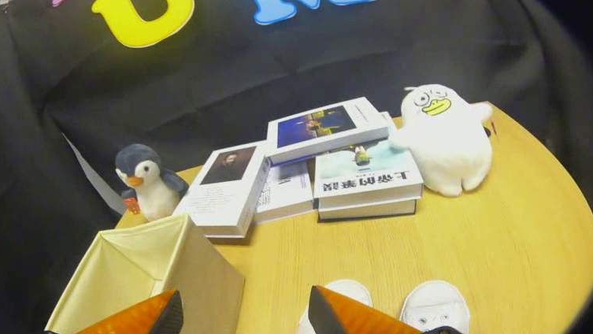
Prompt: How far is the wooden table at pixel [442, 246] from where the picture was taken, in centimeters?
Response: Somewhere near 32.0 cm.

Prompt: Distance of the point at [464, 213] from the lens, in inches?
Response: 13.8 in, roughly.

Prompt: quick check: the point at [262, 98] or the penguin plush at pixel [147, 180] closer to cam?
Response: The penguin plush at pixel [147, 180], by the look of it.

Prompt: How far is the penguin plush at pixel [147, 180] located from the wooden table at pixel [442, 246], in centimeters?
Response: 56.2 cm or so.

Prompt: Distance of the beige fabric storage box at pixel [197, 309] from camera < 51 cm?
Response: Yes

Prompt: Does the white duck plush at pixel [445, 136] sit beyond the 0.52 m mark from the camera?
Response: No

